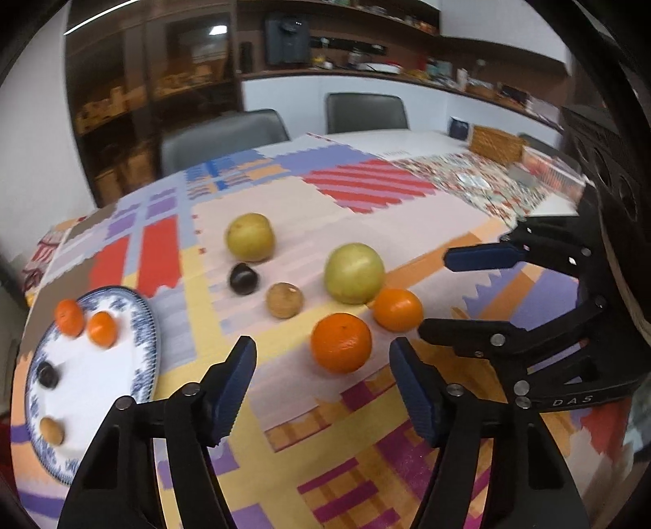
- Using only one horizontal arrow key, which one, left or right, walks a crosshair from the green apple onto the yellow pear?
- left
- To push the wicker basket at <494, 143> aside, should the gripper travel along the right or left part of the frame?
- right
- If paper is unrolled rightward across the image from beyond both, which of the dark plum or the green apple vanishes under it first?
- the dark plum
